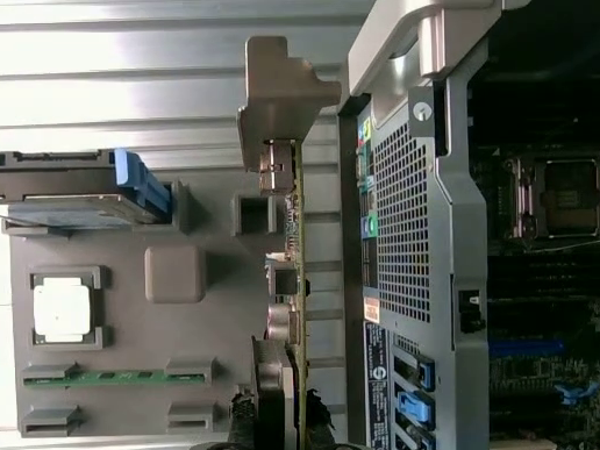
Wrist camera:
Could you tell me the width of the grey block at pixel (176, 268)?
2.9 centimeters
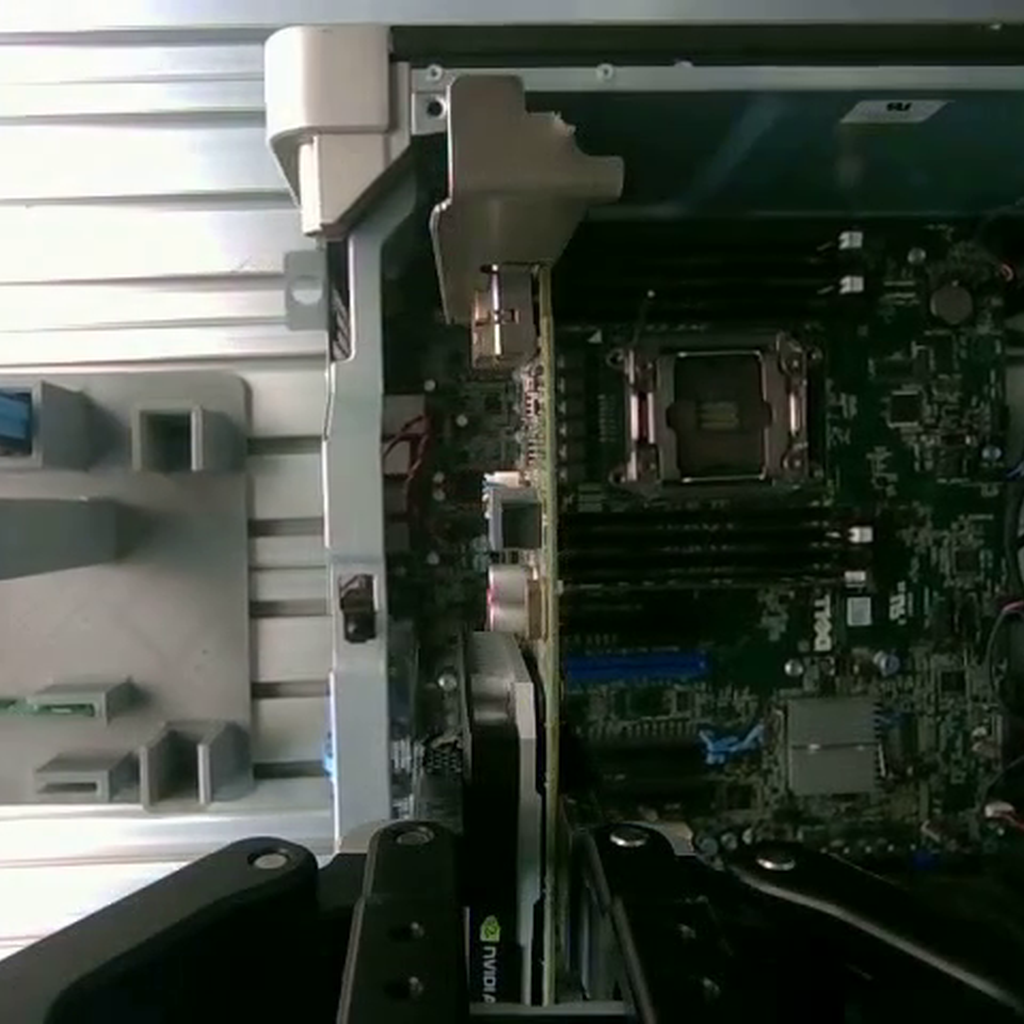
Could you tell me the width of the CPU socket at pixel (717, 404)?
8.4 centimeters
